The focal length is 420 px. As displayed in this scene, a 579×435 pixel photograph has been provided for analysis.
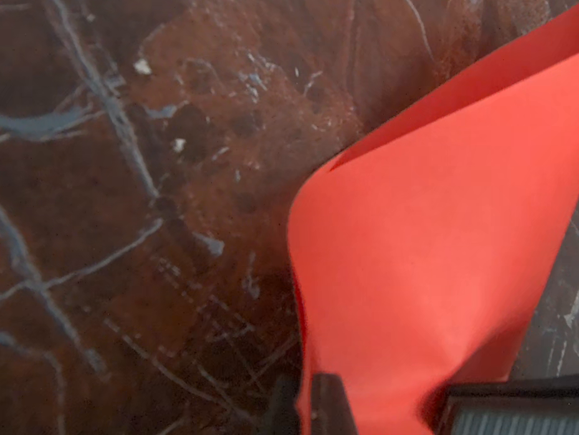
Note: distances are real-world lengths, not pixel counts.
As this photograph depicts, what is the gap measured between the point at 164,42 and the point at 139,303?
1.89 inches

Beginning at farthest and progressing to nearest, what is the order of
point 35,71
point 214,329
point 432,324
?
point 432,324
point 214,329
point 35,71

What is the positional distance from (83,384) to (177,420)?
2.0 cm

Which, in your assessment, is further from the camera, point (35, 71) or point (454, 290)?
point (454, 290)

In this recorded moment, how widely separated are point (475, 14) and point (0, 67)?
134 mm

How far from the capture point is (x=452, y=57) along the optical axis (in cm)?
12.8

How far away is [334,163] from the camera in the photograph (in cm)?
10.5

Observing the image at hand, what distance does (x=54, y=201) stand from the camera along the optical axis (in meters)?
0.075

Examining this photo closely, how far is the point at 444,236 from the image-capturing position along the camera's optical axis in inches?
4.70

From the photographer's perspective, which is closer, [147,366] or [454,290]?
[147,366]

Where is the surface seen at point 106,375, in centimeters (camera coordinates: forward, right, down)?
(8.3, -3.3, 2.6)

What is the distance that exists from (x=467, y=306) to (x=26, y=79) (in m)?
0.120

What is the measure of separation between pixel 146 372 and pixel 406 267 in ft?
0.222

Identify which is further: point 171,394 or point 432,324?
point 432,324

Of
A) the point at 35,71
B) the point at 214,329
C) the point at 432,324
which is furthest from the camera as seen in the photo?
the point at 432,324

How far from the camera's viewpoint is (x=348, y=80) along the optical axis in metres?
0.107

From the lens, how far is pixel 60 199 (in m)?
0.076

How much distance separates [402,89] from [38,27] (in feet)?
0.293

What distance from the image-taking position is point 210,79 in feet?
0.287

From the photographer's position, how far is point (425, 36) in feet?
0.396

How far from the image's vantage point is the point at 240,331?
9.7 centimetres

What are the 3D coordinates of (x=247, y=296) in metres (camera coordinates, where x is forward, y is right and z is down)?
(0.097, -0.009, 0.016)

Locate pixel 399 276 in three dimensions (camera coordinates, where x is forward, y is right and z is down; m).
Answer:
(0.114, 0.030, 0.014)
